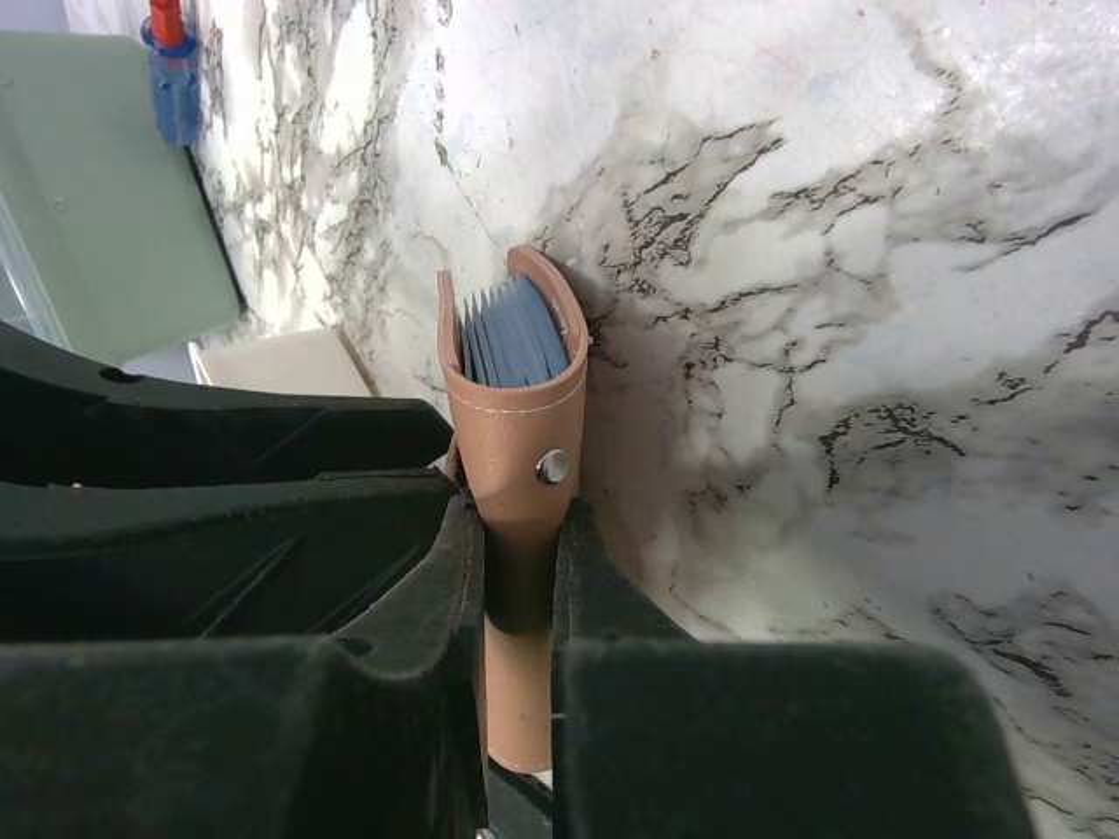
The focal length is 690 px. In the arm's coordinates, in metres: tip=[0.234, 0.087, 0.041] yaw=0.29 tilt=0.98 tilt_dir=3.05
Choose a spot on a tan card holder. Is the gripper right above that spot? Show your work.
Tan card holder: at (518, 436)
Going straight down, the gripper lands at: (642, 465)
Offset right in the picture ≈ 0.015 m (measured parallel to the ground, though from here the point appears left of the landing spot)
Offset up in the picture ≈ 0.033 m
Picture right, in the arm's axes = (cos(yaw), sin(yaw)) = (cos(0.29), sin(0.29)) = (0.958, 0.286)
Picture up, in the arm's axes = (-sin(yaw), cos(yaw)) = (-0.286, 0.958)
Move = offset right × picture right + offset up × picture up = 0.015 × (0.958, 0.286) + 0.033 × (-0.286, 0.958) = (0.005, 0.036) m
Goal = tip + move = (0.234, 0.087) + (0.005, 0.036) = (0.239, 0.123) m
Distance to move = √(0.005² + 0.036²) = 0.036 m
Lined up (within 0.02 m)? 0.036 ≥ 0.02, so no
